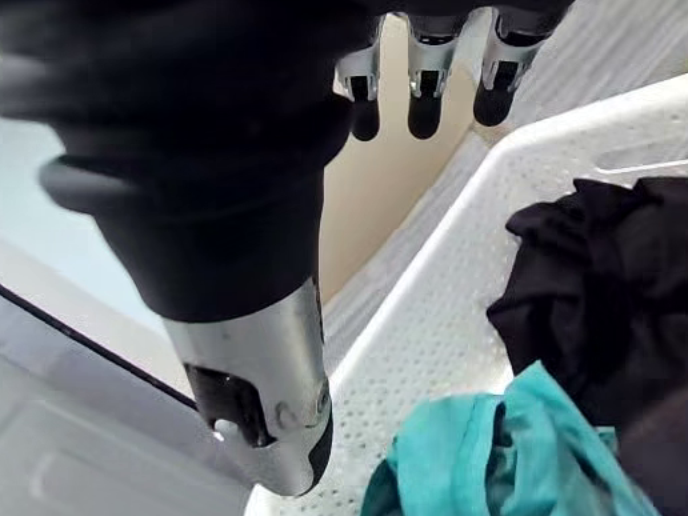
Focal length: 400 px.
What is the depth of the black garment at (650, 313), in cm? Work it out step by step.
True size ≈ 12.2 cm
Edges: (650, 179), (650, 404)
Size in the image = 404 - 179 = 225 px
Distance = focal length × true size / size in the image = 400 × 12.2 / 225 = 21.7 cm
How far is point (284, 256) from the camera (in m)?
0.068
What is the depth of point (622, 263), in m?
0.229
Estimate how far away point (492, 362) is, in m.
0.316
